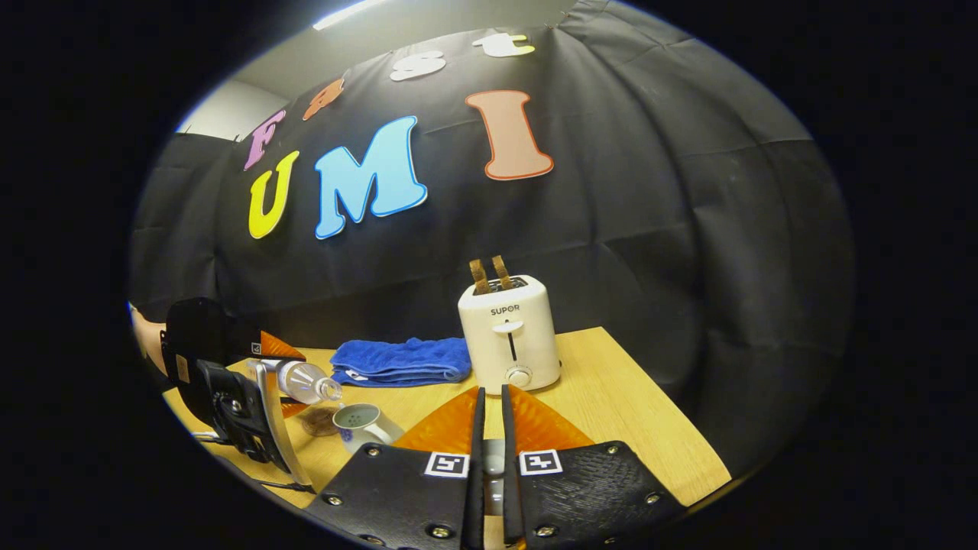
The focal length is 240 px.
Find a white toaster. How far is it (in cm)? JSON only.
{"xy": [507, 321], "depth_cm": 29.1}
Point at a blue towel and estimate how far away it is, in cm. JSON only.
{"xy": [371, 363], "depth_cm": 43.7}
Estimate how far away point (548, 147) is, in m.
0.474
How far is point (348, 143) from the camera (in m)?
0.506
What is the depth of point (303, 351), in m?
0.593
